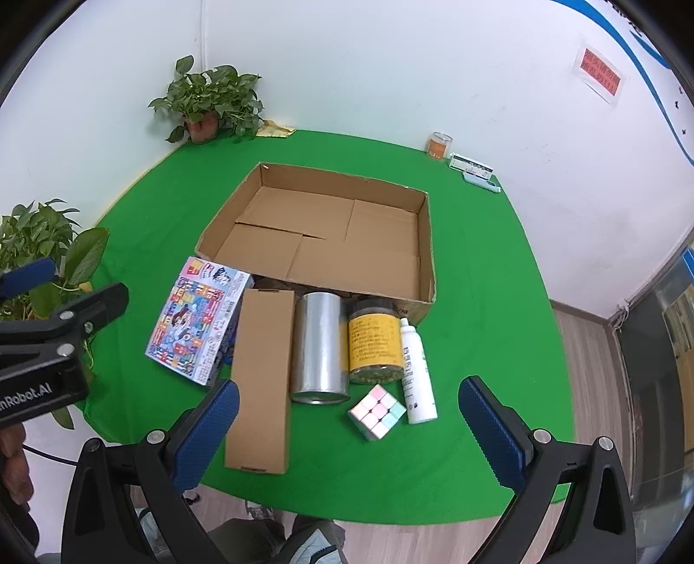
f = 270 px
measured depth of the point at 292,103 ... 883 mm
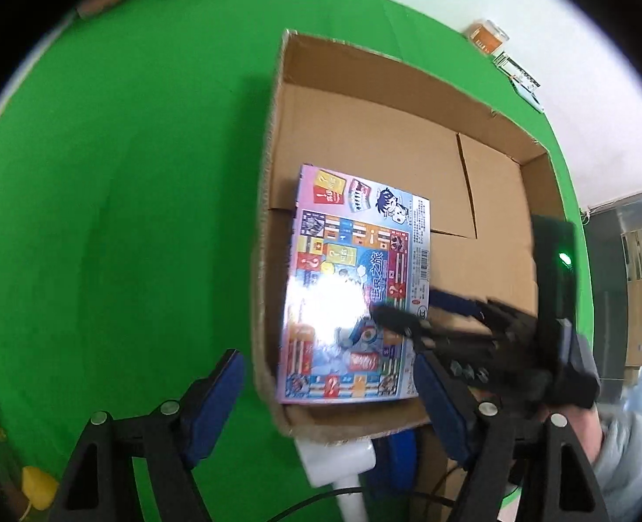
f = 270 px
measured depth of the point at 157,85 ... 212 mm
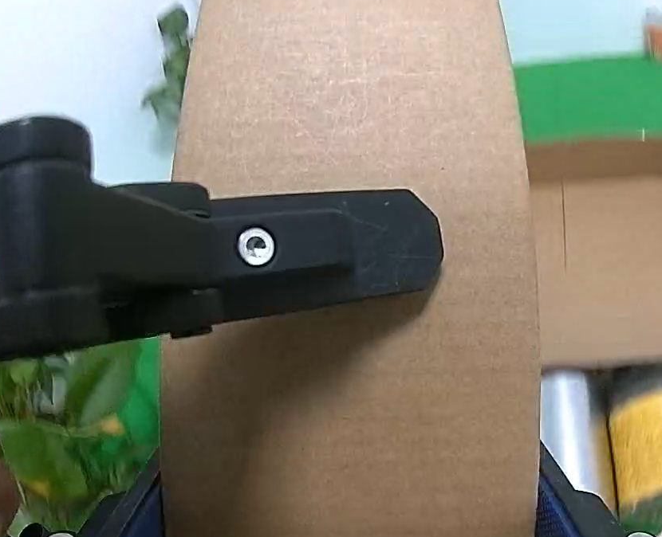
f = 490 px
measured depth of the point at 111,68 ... 1146 mm
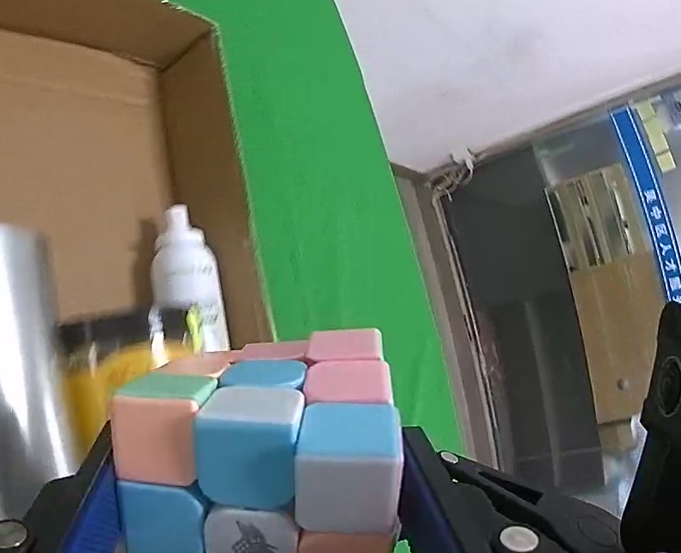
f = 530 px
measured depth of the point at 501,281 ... 2287 mm
